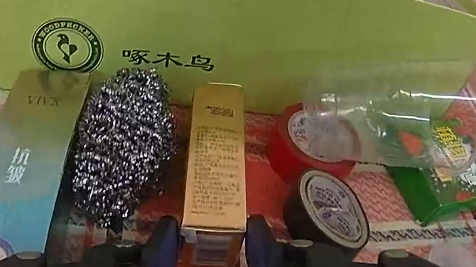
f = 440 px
Operator: Where is the steel scourer located with respect to the camera? Answer as x, y, z in centimetres, with axes x right, y down, z forward.
Robot: [-3.4, 1.0, 16.7]
